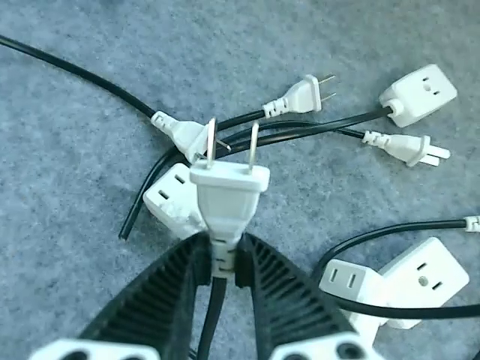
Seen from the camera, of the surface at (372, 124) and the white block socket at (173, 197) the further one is the surface at (372, 124).
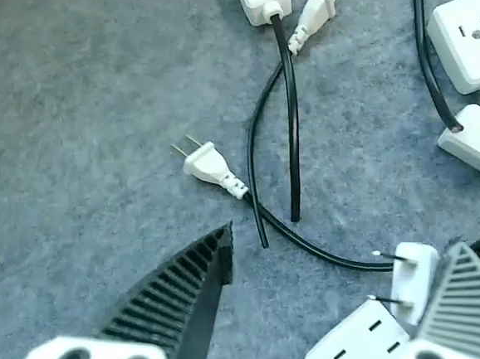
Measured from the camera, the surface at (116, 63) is 11 in away.
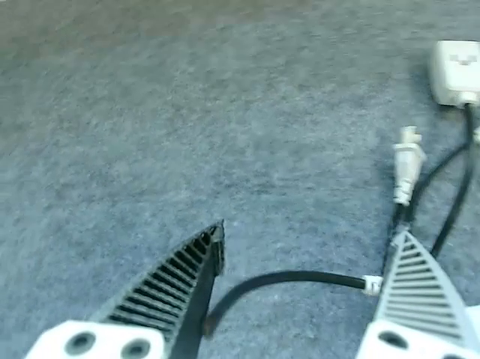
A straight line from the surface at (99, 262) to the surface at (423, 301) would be 9 in long.
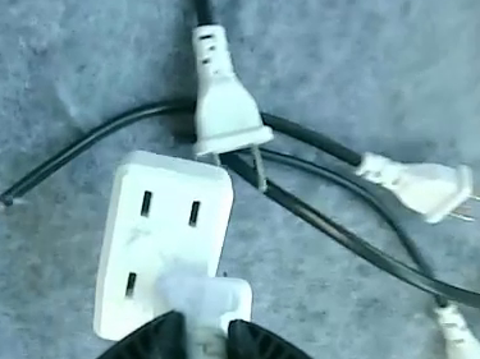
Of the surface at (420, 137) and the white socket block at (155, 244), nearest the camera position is the white socket block at (155, 244).
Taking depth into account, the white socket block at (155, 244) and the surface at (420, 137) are 5 in apart.
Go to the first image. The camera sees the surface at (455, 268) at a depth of 7 in.
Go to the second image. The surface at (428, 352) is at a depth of 3 in.
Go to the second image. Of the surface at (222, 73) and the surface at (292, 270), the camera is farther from the surface at (222, 73).
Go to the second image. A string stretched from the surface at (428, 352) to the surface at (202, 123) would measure 8 in.
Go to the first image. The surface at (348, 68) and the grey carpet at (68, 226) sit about 8 in from each other.
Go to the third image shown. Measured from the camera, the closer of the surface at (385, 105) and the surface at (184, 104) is the surface at (385, 105).
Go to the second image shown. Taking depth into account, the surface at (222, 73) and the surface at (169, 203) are 4 in apart.
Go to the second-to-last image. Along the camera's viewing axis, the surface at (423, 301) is 3 in out.
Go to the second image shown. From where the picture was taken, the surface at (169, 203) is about 9 in away.
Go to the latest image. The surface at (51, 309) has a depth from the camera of 7 in.
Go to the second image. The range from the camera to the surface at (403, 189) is 8 in.
